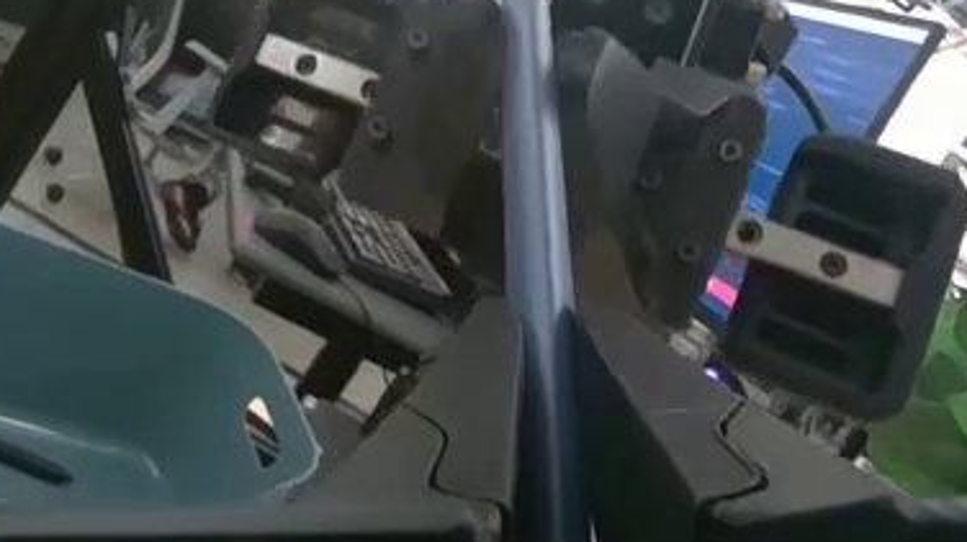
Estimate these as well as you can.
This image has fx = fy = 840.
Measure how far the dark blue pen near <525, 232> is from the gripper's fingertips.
0.5 in
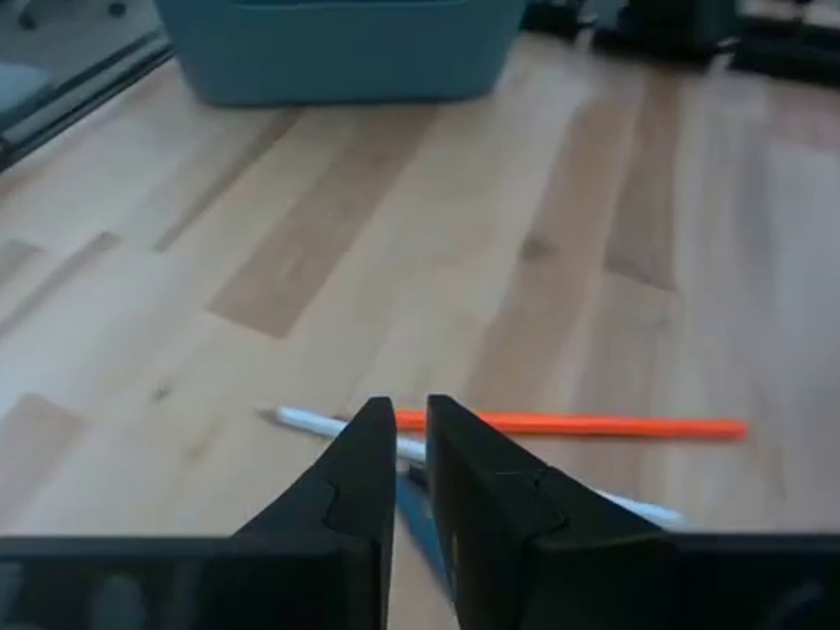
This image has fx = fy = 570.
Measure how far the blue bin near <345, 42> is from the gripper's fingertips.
13.1 in
